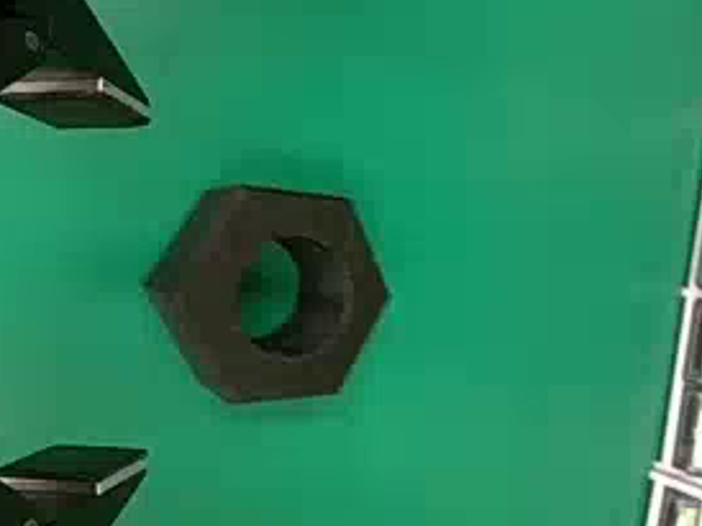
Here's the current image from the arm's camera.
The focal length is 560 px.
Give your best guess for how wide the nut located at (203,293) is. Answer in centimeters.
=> 9.8
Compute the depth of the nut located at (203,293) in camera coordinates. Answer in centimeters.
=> 20.5
